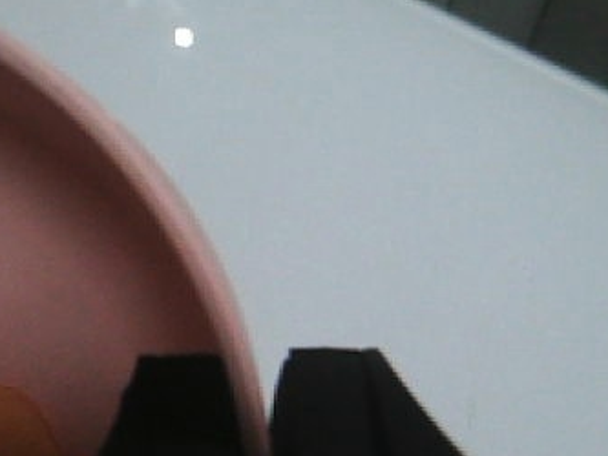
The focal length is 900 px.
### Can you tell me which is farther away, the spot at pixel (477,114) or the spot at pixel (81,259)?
the spot at pixel (477,114)

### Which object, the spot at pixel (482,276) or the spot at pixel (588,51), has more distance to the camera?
the spot at pixel (588,51)

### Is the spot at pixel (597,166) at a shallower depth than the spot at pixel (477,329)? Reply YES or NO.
NO

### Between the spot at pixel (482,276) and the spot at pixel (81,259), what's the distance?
14.6 in

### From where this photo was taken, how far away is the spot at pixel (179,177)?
20.0 in

